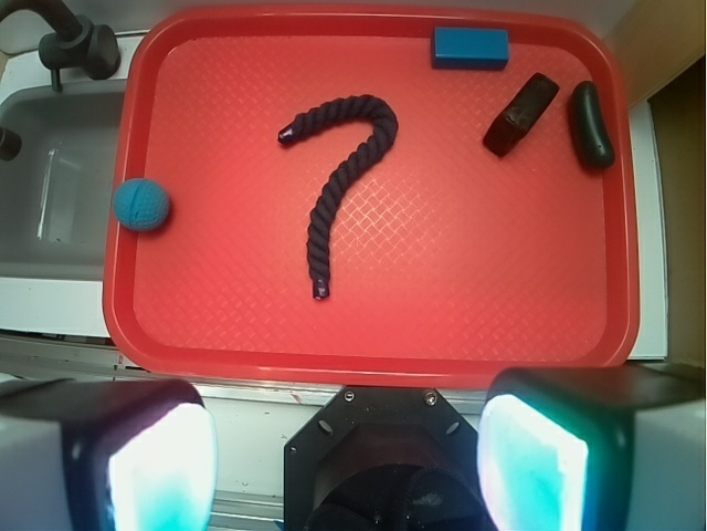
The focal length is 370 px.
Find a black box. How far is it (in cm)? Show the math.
Pixel: (521, 114)
Endpoints: (508, 105), (533, 125)
Apparent size = √((533 − 508)² + (125 − 105)²) = 32 px
Actual size ≈ 2.3 cm
Depth = focal length × actual size ÷ apparent size = 370 × 2.3 ÷ 32 = 26.6 cm
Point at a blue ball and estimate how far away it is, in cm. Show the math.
Pixel: (143, 206)
Endpoints: (114, 205), (170, 205)
Apparent size = 170 − 114 = 56 px
Actual size ≈ 4.0 cm
Depth = focal length × actual size ÷ apparent size = 370 × 4.0 ÷ 56 = 26.4 cm
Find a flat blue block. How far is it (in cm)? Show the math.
Pixel: (470, 49)
Endpoints: (470, 68), (471, 28)
Apparent size = √((471 − 470)² + (68 − 28)²) = 40 px
Actual size ≈ 3.3 cm
Depth = focal length × actual size ÷ apparent size = 370 × 3.3 ÷ 40 = 30.5 cm
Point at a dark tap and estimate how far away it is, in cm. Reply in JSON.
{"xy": [65, 44], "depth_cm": 28.4}
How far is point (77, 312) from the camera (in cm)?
29.7
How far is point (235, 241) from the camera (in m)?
0.292
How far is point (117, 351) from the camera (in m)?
0.293
